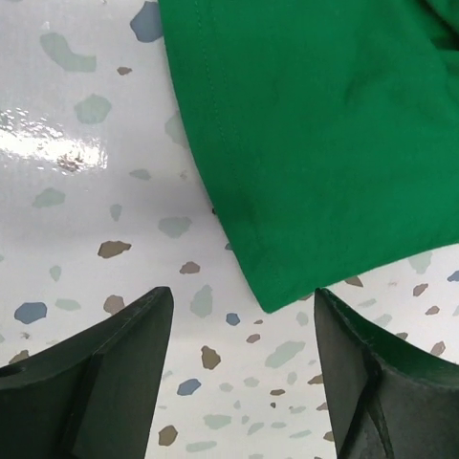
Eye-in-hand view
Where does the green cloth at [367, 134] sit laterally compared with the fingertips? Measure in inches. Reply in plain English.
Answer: The horizontal offset in the image from the tool tip to the green cloth at [367, 134] is 2.3 inches to the right.
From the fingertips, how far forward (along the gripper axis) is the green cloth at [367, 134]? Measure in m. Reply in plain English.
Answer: In the pointing direction, the distance still to close between the jaws and the green cloth at [367, 134] is 0.072 metres.
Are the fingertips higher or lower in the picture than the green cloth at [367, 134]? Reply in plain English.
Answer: The fingertips are lower in the picture.
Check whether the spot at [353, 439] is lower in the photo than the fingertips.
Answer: Yes.
